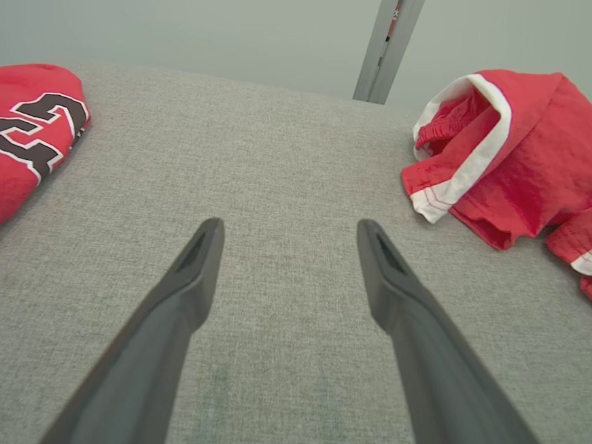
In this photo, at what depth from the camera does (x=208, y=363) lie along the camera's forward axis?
0.495 feet

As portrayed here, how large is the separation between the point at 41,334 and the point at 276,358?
0.108 meters

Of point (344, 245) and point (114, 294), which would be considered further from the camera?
point (344, 245)

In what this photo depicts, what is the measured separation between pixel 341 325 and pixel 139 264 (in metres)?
0.113

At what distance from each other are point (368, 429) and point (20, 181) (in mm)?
223

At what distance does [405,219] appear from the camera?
0.242 m

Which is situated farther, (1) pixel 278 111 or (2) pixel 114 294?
(1) pixel 278 111

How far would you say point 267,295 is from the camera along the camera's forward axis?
0.179m

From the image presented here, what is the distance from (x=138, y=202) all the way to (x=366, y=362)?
16.3cm

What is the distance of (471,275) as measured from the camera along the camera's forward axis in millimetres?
218

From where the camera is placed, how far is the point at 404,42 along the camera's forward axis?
64.6 centimetres

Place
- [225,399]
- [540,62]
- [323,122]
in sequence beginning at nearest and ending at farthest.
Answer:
[225,399] → [323,122] → [540,62]

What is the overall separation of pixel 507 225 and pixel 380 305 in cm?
19.7

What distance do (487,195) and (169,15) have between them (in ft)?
2.044

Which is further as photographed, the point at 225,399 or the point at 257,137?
the point at 257,137

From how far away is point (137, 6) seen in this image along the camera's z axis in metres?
0.573

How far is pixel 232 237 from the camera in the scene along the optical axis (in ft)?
0.661

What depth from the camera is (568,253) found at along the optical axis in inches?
9.16

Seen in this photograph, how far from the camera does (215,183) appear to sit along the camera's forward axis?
0.762ft

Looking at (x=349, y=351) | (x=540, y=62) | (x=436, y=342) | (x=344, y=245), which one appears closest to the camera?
(x=436, y=342)

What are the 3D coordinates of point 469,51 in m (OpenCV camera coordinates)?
(0.349, -0.343, 0.663)

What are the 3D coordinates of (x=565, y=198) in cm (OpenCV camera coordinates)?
(18.3, -1.6, 22.8)

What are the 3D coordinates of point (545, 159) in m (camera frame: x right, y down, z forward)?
(0.172, -0.043, 0.231)
